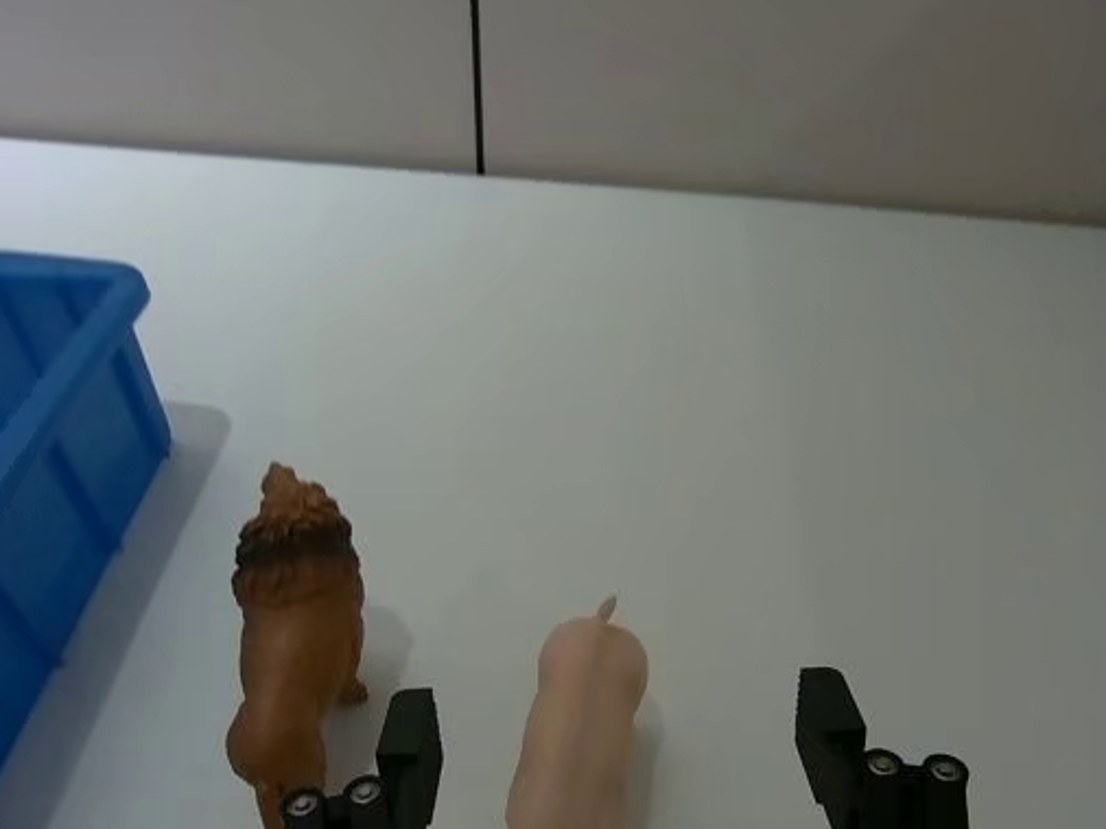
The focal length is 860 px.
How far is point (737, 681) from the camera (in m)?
0.281
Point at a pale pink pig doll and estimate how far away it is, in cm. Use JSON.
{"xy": [565, 812], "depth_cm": 20.7}
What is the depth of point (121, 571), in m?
0.299
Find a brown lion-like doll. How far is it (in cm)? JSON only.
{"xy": [298, 582], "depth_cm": 22.5}
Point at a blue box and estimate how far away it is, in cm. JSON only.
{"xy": [31, 416], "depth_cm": 24.7}
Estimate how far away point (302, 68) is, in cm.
48.2
